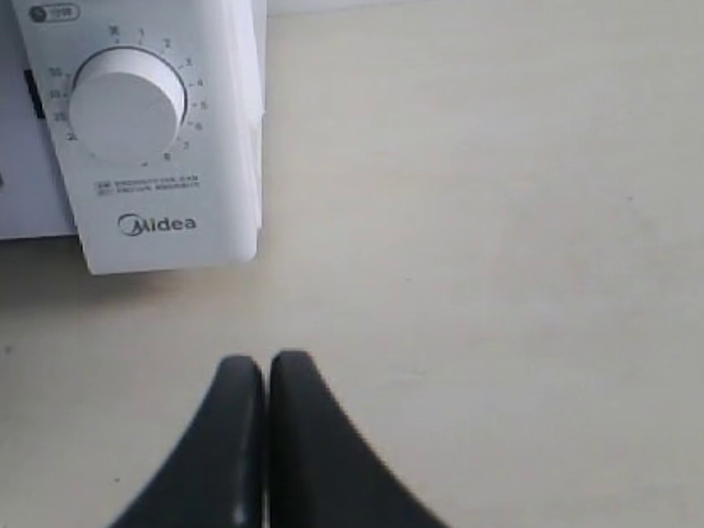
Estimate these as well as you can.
- Could you tell me the width of the dial?
- Looks like 4.3 cm.
- How far does the camera sit from the dial?
- Roughly 31.9 cm from the viewpoint.
- Roughly how far is the dial at [125, 105] from the table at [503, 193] in the actual scene?
- It comes to 21.9 cm.
